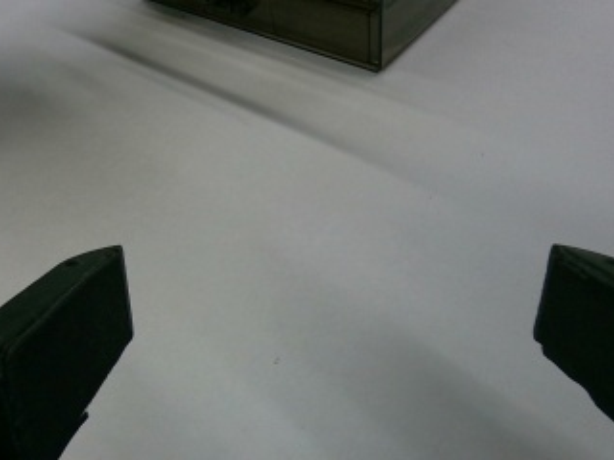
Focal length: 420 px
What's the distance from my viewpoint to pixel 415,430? 5.1 in
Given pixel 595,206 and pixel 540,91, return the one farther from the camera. pixel 540,91
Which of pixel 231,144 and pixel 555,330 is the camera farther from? pixel 231,144
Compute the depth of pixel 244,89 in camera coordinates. 9.6 in
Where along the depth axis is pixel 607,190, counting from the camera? 6.8 in
